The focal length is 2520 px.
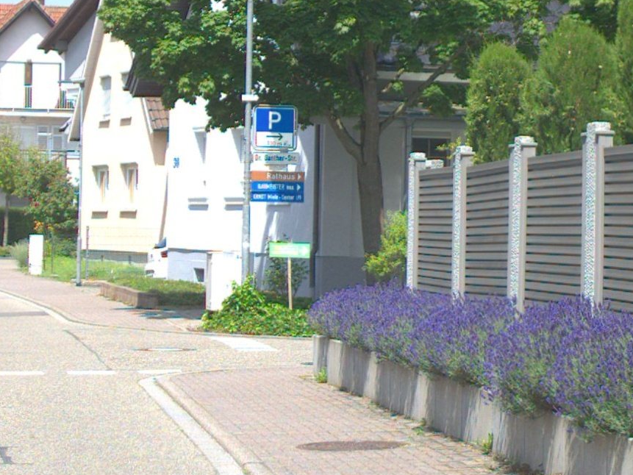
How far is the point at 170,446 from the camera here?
17921 millimetres

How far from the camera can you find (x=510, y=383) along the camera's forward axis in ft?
49.6

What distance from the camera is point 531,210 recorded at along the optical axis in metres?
18.9

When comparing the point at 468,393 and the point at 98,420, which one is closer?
the point at 468,393

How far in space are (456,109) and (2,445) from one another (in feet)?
75.2

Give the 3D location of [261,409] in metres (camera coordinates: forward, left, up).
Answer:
(21.00, 0.46, -1.43)

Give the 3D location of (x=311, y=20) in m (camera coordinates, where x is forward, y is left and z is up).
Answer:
(37.60, 0.08, 3.20)

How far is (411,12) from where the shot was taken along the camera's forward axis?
3570 cm

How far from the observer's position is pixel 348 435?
18491 millimetres

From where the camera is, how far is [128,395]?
23.1 metres

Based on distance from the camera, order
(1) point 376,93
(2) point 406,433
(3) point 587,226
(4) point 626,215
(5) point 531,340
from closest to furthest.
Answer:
(5) point 531,340, (4) point 626,215, (3) point 587,226, (2) point 406,433, (1) point 376,93

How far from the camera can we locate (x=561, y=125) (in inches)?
733

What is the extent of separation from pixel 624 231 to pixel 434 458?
196 centimetres

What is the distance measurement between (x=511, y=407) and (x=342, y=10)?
23.3 meters

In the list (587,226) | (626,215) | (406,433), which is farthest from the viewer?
(406,433)

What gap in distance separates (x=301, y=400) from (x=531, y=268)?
13.3 feet

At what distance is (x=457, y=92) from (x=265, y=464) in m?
24.0

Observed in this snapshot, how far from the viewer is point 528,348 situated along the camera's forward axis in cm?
1461

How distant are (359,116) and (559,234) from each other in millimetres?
22243

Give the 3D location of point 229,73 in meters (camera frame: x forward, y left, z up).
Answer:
(37.61, 1.31, 2.43)

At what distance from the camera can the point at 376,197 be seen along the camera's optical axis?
44.6 meters

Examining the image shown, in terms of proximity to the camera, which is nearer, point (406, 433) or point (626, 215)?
point (626, 215)

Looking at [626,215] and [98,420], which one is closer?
[626,215]
